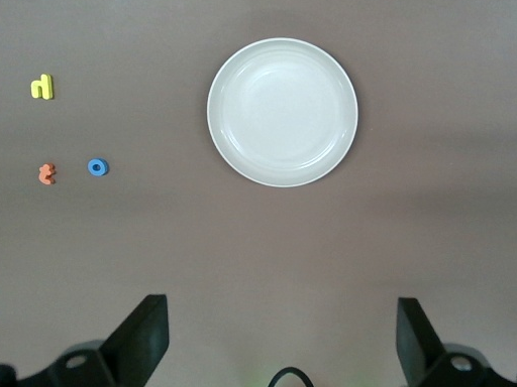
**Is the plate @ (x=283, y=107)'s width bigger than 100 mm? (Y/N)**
Y.

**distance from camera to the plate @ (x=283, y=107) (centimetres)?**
Approx. 53.4 cm.

